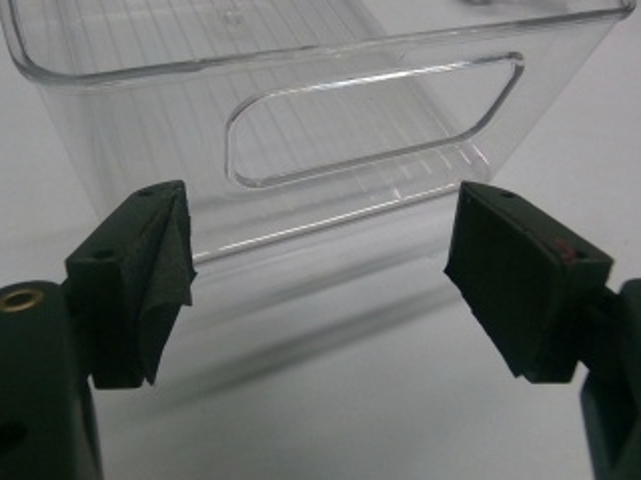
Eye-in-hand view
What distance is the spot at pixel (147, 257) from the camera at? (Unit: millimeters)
I'd estimate 79 millimeters.
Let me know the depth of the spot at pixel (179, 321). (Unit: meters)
I'd estimate 0.14 meters.
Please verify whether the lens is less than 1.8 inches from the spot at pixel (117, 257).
No.
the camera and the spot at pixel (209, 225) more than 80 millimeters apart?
Yes.
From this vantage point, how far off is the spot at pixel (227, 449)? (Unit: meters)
Roughly 0.12 meters from the viewpoint.
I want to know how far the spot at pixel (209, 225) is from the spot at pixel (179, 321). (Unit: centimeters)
They're about 3 centimeters apart.
